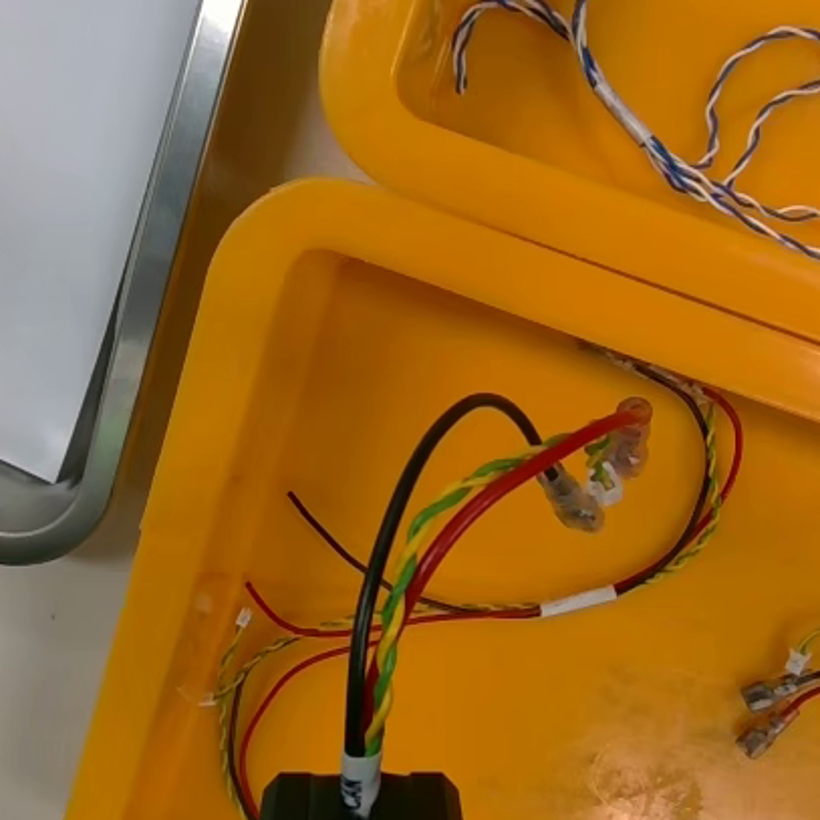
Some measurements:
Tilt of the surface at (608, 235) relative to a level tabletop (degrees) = 1 degree
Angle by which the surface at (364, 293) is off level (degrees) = 1 degree
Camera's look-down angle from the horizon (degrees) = 74 degrees
